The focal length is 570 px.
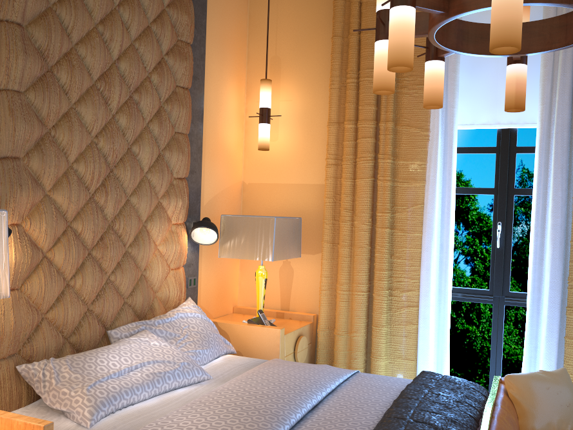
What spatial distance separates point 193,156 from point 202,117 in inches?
11.9

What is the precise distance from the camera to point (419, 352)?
154 inches

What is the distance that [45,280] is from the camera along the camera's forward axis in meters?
2.71

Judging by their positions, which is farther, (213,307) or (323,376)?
(213,307)

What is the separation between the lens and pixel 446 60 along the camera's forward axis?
156 inches

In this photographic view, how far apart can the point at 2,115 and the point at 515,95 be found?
7.27ft

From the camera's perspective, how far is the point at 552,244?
3.60 m

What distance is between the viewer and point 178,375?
9.37 feet

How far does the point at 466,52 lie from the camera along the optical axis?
237cm

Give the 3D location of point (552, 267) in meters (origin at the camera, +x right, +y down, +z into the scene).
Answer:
(1.70, 0.34, 3.59)

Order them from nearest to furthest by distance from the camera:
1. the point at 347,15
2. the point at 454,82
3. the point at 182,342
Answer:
the point at 182,342 < the point at 454,82 < the point at 347,15

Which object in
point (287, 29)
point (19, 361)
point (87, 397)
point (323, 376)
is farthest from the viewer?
point (287, 29)

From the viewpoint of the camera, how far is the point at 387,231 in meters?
3.98

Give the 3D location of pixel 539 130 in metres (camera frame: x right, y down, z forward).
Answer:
(1.65, -0.55, 3.70)

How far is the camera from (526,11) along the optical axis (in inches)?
98.3

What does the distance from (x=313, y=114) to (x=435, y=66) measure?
199 centimetres

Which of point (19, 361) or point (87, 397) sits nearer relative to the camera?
point (87, 397)

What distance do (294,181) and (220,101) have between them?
2.71 feet

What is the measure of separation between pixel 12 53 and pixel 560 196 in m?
3.16

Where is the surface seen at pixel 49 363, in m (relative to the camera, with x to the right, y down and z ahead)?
(-1.07, 0.67, 2.60)

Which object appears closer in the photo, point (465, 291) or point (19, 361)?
point (19, 361)

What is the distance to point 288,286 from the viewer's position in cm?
450

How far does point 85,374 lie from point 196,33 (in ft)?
7.74
